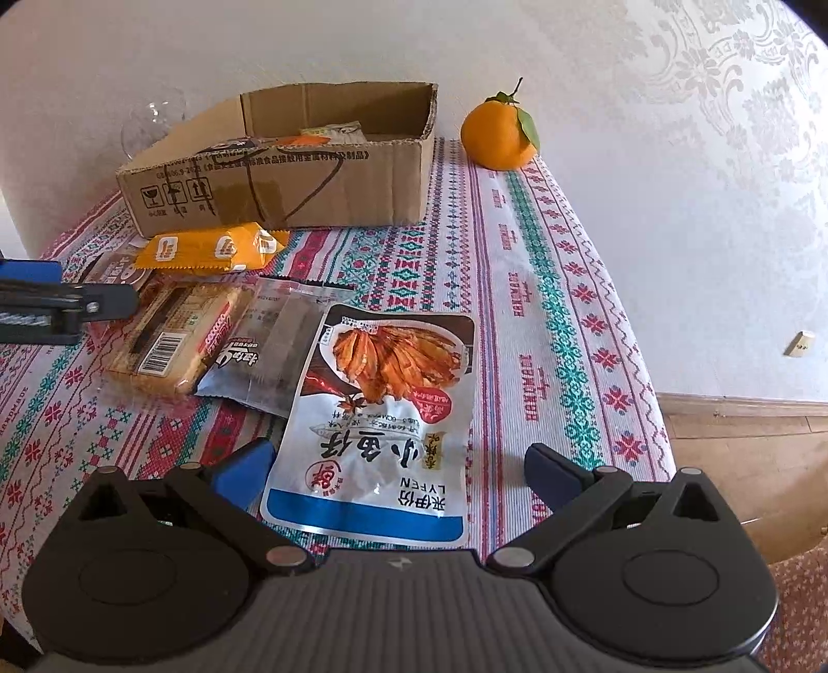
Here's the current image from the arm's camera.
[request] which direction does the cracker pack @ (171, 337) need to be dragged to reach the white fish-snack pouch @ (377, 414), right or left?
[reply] right
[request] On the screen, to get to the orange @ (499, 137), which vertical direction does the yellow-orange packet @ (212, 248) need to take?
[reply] up
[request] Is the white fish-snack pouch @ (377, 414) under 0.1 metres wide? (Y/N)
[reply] Y
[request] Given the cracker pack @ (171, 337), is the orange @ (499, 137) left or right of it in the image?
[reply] right
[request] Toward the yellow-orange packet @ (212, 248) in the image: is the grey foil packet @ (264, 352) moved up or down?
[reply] up
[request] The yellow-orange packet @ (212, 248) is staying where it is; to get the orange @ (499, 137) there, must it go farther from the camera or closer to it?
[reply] closer
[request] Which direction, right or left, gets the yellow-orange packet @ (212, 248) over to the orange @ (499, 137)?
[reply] right
